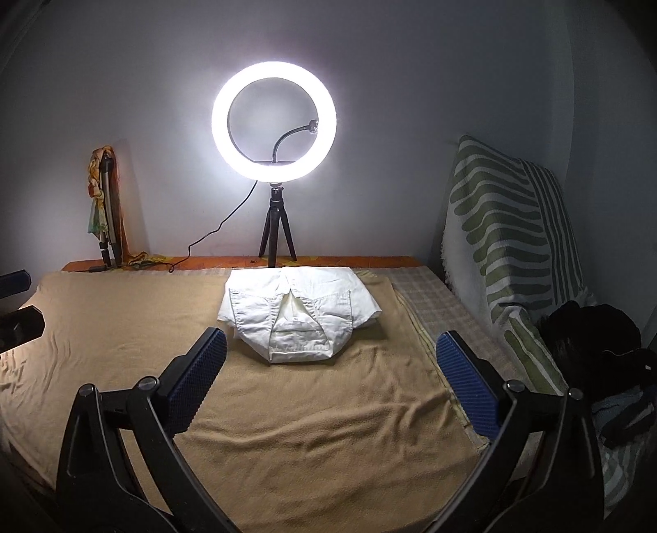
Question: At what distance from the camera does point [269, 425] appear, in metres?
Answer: Relative to the camera, point [269, 425] sits at a depth of 0.256 metres.

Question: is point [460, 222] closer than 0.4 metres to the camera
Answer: no

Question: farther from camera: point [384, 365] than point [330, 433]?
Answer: yes

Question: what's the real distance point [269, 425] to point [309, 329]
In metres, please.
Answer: The distance from point [269, 425] to point [309, 329] is 0.174 metres.

